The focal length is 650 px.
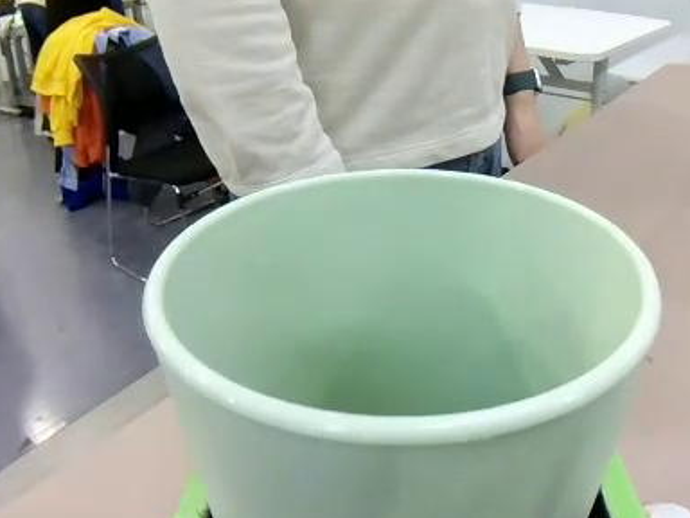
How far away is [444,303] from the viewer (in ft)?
0.428

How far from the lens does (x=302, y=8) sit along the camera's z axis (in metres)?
0.502

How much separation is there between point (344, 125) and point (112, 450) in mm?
361

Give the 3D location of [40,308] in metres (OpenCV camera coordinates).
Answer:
(-1.019, 0.164, 2.017)

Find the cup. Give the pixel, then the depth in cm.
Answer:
(406, 398), 14.3 cm

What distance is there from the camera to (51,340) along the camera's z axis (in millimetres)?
1859

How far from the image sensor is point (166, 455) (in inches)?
11.58

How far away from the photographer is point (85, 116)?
2.178 meters

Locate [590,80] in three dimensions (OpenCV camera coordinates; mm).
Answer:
(523, -383, 1292)

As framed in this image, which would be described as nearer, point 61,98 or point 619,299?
point 619,299

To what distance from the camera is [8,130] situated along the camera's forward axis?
13.117ft

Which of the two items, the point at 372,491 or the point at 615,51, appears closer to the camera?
the point at 372,491

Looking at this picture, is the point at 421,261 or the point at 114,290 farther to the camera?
the point at 114,290

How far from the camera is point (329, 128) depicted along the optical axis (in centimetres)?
56.6

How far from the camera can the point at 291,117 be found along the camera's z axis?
493mm

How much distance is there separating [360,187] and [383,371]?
0.042 meters

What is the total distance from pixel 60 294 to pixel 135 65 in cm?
81.2

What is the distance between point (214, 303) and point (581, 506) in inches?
2.71
